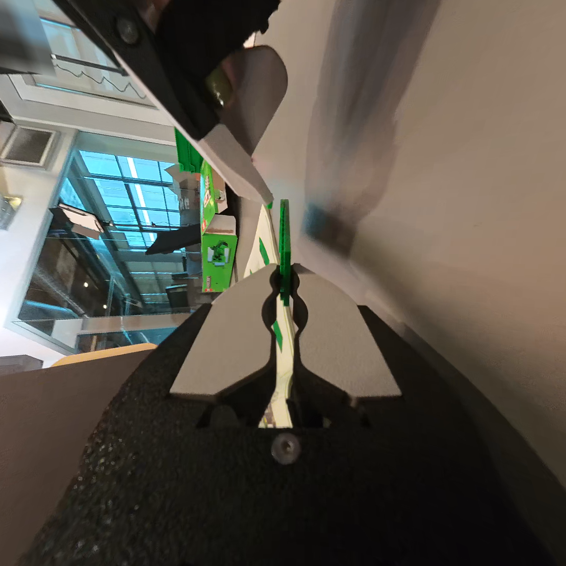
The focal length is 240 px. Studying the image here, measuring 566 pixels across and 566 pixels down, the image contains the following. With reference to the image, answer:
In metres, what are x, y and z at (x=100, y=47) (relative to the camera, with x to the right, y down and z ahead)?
(-0.081, -0.104, 0.105)

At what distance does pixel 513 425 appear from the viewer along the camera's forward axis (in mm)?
67

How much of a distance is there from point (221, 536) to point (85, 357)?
58.3cm

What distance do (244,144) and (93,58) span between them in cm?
470.1

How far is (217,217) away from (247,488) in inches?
20.02

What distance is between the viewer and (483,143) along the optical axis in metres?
0.073

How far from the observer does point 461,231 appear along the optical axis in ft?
0.260

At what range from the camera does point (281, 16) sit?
242 mm

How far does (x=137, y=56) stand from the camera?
8.4 cm

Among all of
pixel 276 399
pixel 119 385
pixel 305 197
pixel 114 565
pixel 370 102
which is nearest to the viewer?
pixel 114 565

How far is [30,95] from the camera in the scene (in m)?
3.184

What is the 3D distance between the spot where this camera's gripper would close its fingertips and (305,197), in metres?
0.081

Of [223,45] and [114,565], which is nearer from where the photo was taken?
[114,565]

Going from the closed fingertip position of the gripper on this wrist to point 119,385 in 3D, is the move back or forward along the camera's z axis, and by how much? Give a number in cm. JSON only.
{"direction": "forward", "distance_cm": 29.5}

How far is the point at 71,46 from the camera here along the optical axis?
2925 millimetres

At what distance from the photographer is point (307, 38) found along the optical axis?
0.611 ft

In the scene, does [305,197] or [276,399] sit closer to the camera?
[305,197]

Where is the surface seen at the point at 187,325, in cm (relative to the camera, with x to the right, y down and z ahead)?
(-3.4, 1.5, 8.6)

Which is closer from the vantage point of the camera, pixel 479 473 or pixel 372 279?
pixel 479 473

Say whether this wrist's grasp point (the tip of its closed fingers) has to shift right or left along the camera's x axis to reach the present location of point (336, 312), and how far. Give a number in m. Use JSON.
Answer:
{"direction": "right", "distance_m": 0.020}

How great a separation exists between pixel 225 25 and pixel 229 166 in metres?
0.051

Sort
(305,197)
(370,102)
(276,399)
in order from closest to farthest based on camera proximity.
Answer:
(370,102) < (305,197) < (276,399)

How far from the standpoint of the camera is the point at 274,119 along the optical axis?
0.270 m

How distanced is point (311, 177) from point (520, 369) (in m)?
0.164

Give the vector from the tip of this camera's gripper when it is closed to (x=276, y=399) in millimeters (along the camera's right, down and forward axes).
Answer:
(-6, 118, 77)

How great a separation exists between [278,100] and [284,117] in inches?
5.45

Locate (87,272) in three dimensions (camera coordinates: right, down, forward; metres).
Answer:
(-3.763, -0.202, 4.582)
